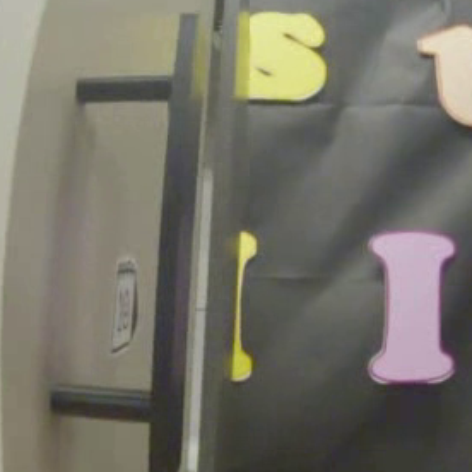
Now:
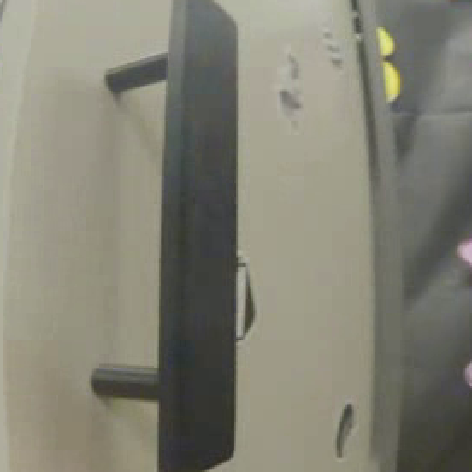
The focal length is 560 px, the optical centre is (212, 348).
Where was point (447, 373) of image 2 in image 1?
[348, 366]
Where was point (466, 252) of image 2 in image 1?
[376, 245]
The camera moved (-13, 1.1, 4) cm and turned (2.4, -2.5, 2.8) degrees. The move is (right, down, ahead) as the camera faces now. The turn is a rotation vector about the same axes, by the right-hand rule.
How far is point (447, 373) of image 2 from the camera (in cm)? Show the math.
Same point in image 1: (348, 366)
Lens distortion: too large to triangulate
Estimated depth: about 95.9 cm
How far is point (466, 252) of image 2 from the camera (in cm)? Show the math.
Same point in image 1: (376, 245)
Lens distortion: too large to triangulate
Estimated depth: about 95.3 cm
